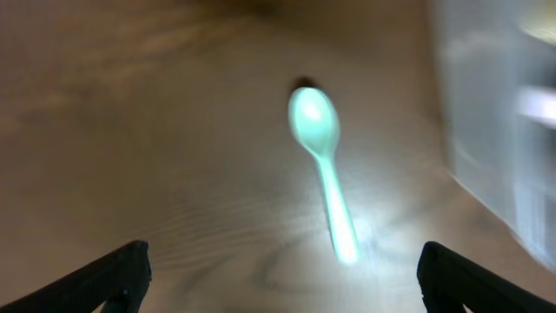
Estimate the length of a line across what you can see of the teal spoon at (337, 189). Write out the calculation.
True span ~ 15.4 cm
Opposite edges: (300, 85), (358, 246)
Span in the image = sqrt((358 - 300)**2 + (246 - 85)**2) = 171 px
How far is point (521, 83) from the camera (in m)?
0.219
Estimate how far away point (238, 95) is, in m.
0.227
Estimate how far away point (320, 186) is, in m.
0.246
